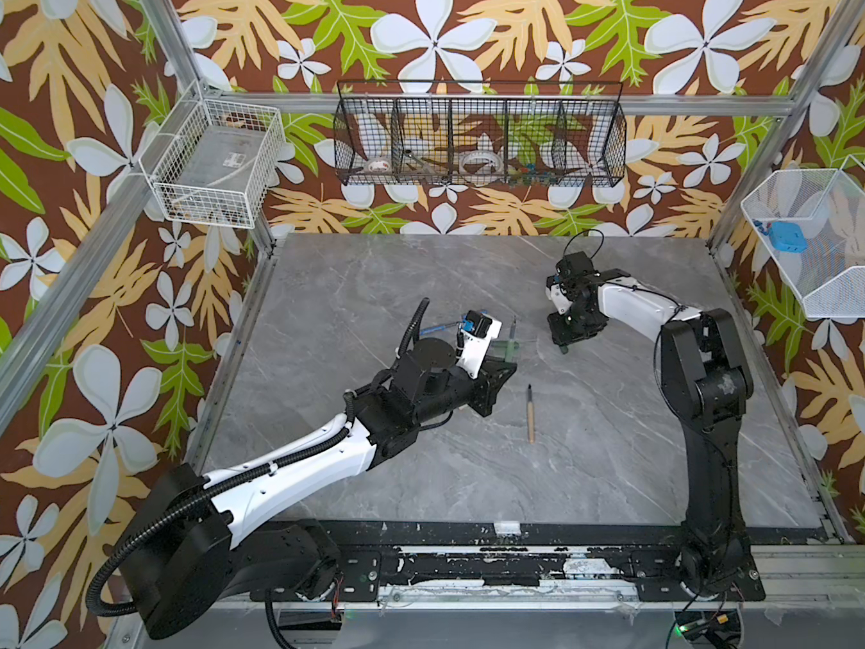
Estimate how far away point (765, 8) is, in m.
0.827
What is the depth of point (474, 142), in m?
1.000
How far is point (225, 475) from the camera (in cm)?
45.6
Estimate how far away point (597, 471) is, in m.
0.865
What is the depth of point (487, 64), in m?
0.904
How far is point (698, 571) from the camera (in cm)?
66.3
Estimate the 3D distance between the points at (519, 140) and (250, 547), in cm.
84.6
